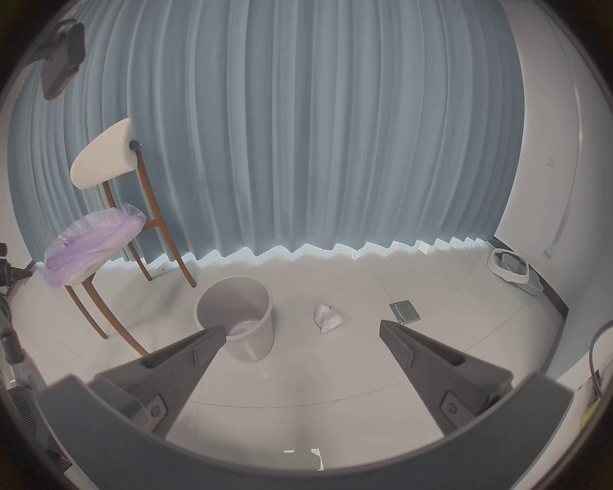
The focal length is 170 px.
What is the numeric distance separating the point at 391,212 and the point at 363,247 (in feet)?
0.885

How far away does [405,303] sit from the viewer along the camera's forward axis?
0.663 meters

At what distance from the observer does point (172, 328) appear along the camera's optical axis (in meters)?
0.535

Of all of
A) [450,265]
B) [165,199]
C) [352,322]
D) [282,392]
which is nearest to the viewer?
[282,392]

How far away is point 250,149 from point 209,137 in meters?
0.190

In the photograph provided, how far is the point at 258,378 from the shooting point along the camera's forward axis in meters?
0.429

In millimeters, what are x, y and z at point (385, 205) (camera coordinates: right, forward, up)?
(450, 884, 222)

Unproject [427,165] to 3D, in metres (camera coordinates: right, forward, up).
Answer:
(0.657, 0.737, 0.433)

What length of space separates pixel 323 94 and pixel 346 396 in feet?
3.643

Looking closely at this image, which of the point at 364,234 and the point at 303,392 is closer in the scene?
the point at 303,392

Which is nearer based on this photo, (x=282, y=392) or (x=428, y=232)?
(x=282, y=392)

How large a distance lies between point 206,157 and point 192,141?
0.449 feet

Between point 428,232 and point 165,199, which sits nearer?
point 165,199

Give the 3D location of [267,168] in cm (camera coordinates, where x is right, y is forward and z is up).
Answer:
(-18.4, 73.6, 35.9)

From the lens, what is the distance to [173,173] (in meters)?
0.610

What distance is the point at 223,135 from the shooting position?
2.021 feet

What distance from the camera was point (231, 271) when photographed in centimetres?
83.7

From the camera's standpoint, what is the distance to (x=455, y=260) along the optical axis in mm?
901

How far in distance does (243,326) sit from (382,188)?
3.057 ft

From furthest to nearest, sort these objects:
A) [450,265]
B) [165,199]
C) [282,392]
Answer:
[450,265]
[165,199]
[282,392]

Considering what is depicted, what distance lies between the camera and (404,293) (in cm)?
71.1

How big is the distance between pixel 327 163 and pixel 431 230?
32.79 inches

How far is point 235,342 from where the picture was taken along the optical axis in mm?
370
